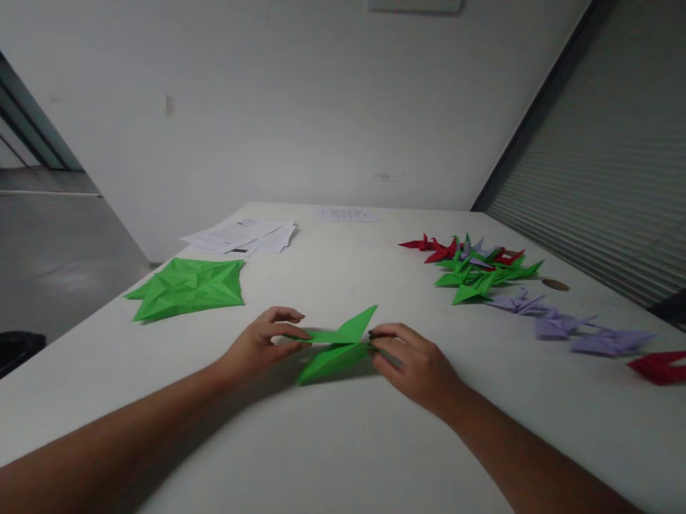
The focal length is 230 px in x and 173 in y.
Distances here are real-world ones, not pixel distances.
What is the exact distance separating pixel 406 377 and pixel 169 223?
1388mm

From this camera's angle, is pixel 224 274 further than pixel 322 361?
Yes

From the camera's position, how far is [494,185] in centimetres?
109.6

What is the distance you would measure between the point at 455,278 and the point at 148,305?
2.225 ft

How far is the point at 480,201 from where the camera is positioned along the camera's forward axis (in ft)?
3.774

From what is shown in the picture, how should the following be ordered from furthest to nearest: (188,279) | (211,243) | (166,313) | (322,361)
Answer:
(211,243), (188,279), (166,313), (322,361)

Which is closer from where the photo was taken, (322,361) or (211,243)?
(322,361)

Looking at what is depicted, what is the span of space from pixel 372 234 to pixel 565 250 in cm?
62.6

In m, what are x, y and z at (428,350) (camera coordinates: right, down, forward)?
(0.105, 0.153, 0.288)

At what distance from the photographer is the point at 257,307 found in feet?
1.518

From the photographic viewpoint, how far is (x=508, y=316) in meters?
0.497

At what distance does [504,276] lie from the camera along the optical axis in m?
0.575

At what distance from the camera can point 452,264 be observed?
0.632 meters

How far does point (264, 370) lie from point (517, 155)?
1.318 metres

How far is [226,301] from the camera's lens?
0.462 m

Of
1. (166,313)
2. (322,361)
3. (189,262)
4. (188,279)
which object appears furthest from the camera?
(189,262)

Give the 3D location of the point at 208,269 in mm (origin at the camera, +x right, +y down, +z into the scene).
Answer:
(-340, 41, 546)

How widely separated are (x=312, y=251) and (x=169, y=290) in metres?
0.369

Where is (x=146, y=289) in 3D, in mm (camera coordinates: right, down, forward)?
(-428, 93, 463)

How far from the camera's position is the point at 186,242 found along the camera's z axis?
686 mm

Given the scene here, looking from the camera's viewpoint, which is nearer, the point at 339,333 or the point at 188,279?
the point at 339,333

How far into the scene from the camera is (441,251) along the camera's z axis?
68.2 centimetres

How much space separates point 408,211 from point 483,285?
0.661 meters
